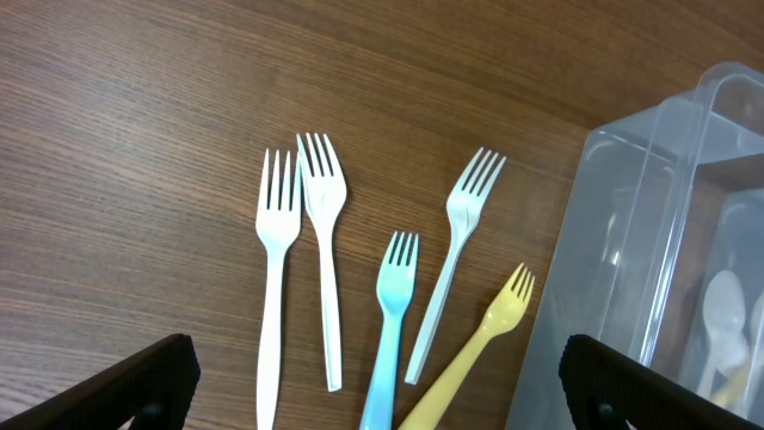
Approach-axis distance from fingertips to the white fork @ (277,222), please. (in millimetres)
145 millimetres.
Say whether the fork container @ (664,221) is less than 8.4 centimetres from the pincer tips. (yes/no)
no
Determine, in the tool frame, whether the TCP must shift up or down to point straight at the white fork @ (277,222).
You'd move down.
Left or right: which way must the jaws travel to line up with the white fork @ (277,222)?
Left for the white fork @ (277,222).
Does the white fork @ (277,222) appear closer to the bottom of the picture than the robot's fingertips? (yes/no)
No.
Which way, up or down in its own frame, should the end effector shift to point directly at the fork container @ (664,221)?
Go down.
